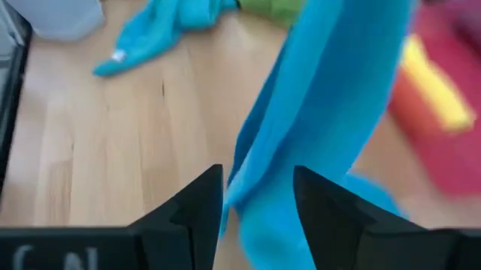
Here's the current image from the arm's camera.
where's the teal-blue microfiber towel at (152, 31) from the tool tip, lateral vertical and depth
A. right 16.5 cm, up 7.3 cm, forward 36.6 cm B. left 16.5 cm, down 7.3 cm, forward 36.6 cm C. left 16.5 cm, up 7.3 cm, forward 36.6 cm D. right 16.5 cm, down 7.3 cm, forward 36.6 cm
C
